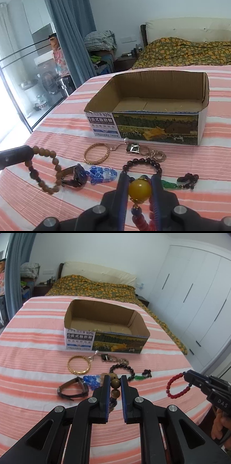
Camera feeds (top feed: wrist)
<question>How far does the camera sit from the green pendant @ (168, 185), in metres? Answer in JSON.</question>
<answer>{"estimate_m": 0.25}</answer>
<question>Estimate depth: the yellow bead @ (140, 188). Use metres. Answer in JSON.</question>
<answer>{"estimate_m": 0.10}</answer>
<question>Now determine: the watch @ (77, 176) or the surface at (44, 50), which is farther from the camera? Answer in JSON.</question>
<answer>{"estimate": "surface at (44, 50)"}</answer>
